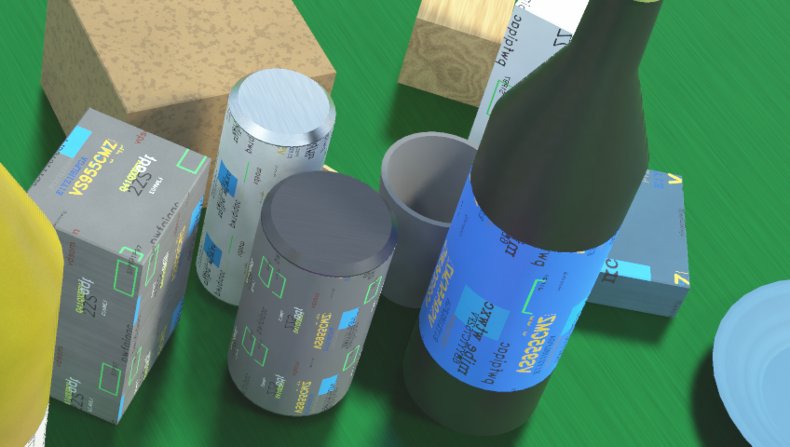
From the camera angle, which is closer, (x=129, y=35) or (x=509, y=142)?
(x=509, y=142)

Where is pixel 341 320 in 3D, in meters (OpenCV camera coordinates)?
(-0.026, 0.047, 0.838)

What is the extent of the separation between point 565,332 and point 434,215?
0.14 m

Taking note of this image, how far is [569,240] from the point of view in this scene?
799 millimetres

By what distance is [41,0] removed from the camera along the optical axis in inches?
41.69

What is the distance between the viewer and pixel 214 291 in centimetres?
93.0

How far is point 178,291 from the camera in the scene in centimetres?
88.6

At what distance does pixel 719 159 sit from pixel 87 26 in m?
0.41

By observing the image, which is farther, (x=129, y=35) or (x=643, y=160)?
(x=129, y=35)

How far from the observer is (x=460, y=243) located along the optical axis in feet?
2.75

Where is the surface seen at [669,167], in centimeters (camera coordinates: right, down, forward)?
(16.9, -3.5, 107.9)

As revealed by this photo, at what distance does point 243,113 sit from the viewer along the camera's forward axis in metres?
0.84

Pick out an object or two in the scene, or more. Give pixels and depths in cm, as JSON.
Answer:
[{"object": "can", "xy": [310, 291], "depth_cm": 81.8}]

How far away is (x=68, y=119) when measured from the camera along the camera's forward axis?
38.54 inches

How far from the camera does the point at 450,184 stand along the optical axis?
959 mm

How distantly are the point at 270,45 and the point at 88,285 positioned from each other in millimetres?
200

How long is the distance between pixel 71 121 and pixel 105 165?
0.17 metres

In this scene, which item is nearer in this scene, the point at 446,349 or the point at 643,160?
the point at 643,160
